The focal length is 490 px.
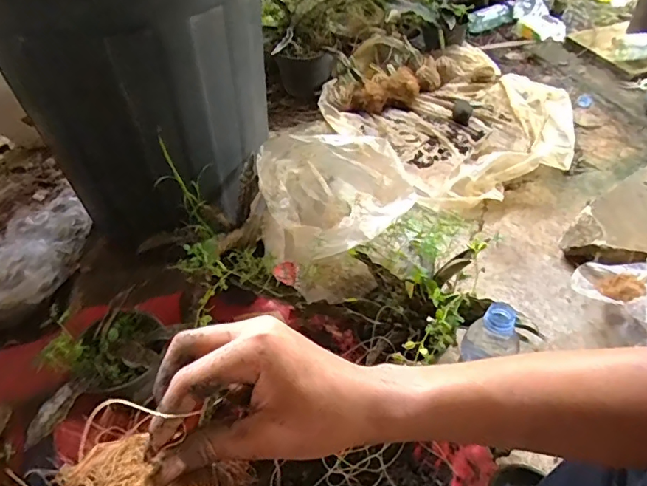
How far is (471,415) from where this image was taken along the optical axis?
279 mm

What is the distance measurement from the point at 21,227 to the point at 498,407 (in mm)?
1048

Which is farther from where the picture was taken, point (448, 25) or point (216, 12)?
point (448, 25)

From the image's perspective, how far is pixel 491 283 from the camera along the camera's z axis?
0.892 meters

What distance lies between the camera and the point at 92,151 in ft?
2.584

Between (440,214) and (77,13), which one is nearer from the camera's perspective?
(77,13)

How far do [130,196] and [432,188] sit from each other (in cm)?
62.5

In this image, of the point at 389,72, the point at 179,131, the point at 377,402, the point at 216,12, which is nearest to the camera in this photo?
the point at 377,402

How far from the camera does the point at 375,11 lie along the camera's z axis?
54.43 inches

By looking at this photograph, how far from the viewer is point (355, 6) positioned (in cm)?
141.0

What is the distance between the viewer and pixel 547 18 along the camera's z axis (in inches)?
62.93

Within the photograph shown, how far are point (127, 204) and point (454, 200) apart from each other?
0.633 metres

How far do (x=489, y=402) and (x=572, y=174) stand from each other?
3.253 feet

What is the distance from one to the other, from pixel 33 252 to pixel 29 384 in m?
0.282

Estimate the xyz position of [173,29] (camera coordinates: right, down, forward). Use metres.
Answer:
(-0.201, -0.285, 0.657)

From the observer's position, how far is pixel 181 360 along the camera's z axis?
26.5cm

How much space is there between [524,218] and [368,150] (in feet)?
1.460

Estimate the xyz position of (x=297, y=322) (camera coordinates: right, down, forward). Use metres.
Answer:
(-0.045, 0.139, 0.862)

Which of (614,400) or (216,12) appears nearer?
(614,400)

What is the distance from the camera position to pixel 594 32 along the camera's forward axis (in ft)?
5.271

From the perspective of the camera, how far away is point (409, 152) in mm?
1181

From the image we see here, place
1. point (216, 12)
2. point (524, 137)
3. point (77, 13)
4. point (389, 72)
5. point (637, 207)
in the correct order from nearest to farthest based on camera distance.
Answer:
point (77, 13) < point (216, 12) < point (637, 207) < point (524, 137) < point (389, 72)

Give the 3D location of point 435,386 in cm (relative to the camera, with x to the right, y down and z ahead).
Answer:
(6.4, 8.2, 28.1)
